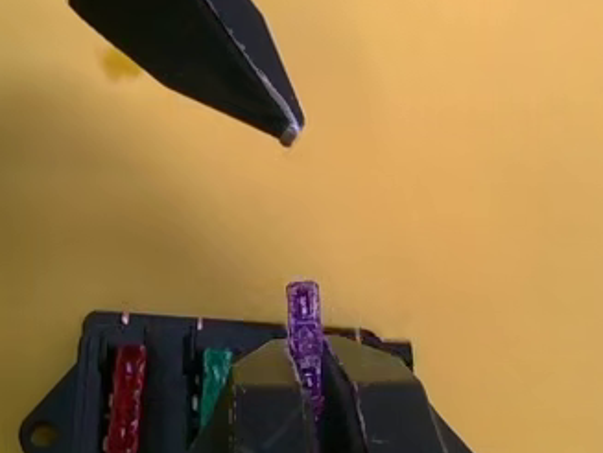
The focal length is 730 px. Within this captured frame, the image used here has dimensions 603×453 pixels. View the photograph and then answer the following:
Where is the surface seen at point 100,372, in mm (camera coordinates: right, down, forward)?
(-39, 28, 138)

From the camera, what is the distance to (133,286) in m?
0.157

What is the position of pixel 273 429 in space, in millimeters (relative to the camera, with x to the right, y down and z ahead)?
(-3, 20, 70)

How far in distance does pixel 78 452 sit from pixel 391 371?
0.240ft

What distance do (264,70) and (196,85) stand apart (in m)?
0.016

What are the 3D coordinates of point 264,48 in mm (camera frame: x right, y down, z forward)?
(-6, -31, 130)

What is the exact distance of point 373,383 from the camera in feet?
0.256

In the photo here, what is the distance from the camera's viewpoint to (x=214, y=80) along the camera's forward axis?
0.134 meters

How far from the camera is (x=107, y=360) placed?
0.453 ft

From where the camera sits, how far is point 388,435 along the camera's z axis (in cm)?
7.1

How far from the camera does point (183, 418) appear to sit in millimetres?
137

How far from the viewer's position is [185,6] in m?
0.129

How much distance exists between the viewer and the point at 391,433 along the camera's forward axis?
0.071 metres

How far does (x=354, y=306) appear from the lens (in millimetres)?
171
